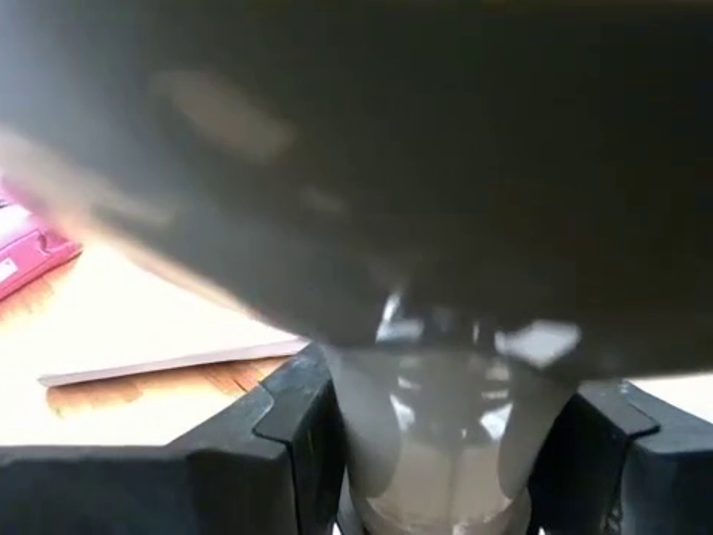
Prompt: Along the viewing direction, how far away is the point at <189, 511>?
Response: Looking through the camera, the point at <189, 511> is about 3.7 cm away.

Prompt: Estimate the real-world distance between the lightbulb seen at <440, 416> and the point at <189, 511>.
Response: The lightbulb seen at <440, 416> and the point at <189, 511> are 3.7 cm apart.

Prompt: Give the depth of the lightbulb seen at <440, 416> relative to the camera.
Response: From the viewpoint of this photo, the lightbulb seen at <440, 416> is 6.5 cm away.

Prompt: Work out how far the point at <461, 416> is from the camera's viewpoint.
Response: The distance between the lens and the point at <461, 416> is 6.5 cm.

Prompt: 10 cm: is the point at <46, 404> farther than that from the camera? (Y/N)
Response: Y

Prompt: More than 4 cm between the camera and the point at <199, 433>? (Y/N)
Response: Y

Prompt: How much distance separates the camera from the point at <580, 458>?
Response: The distance from the camera to the point at <580, 458> comes out to 7.1 cm.

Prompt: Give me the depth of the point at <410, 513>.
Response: Looking through the camera, the point at <410, 513> is about 7.5 cm away.

